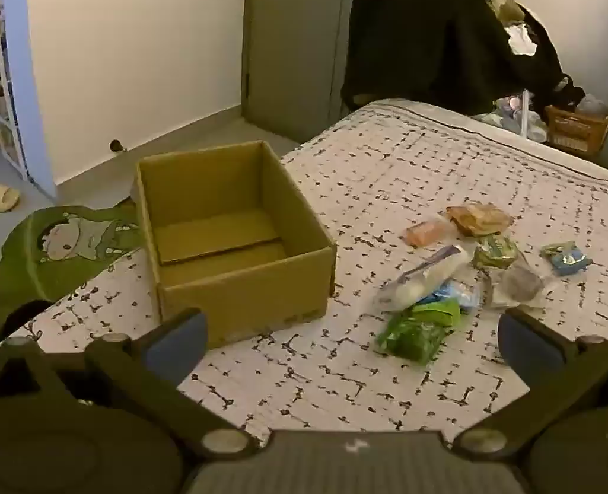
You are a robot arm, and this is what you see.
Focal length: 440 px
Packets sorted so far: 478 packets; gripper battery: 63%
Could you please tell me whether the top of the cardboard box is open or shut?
Open
i need the depth for the point at pixel <63, 246>
In cm, please. Roughly is fine. Just the number.
117
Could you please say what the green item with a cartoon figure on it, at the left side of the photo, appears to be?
It looks like a green mat or piece of fabric printed with a cartoon figure.
Depth to the green pack at pixel <413, 332>, please. In cm, please. Roughly is fine. Just the number.
39
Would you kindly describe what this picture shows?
A gripper's view of a patterned cloth surface in a room, with a cardboard box on the left and a cluster of small colourful packets on the right.
Find the depth of the brown pack at pixel <480, 219>. In cm, please. Roughly is fine. Just the number.
51
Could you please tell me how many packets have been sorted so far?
So far, 478 packets have been sorted.
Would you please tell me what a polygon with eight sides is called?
An octagon
